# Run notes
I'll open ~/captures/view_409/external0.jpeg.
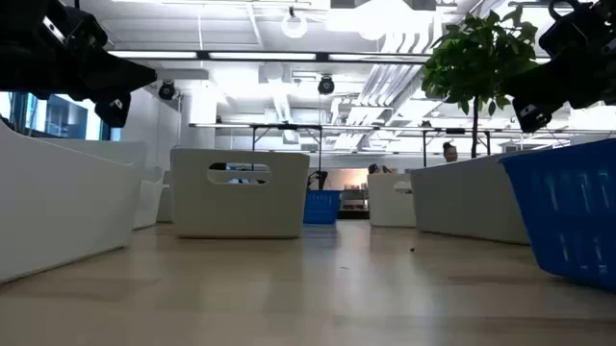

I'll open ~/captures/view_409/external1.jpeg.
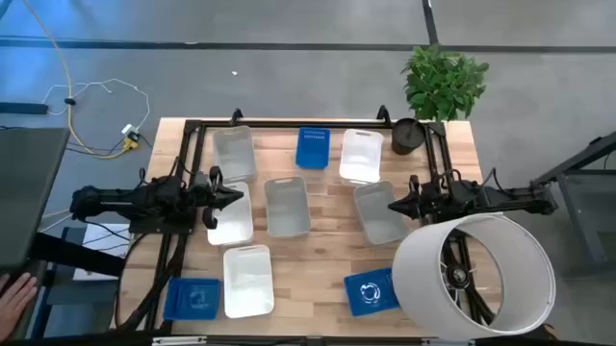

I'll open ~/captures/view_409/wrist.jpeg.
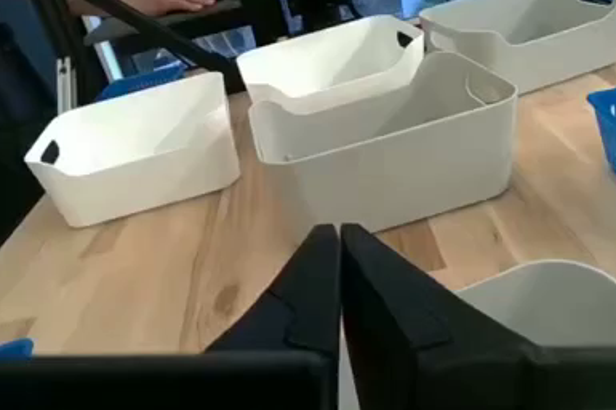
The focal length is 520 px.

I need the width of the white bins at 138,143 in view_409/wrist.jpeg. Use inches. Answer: About 7.2 inches.
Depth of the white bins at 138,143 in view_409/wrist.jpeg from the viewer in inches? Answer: About 23.3 inches.
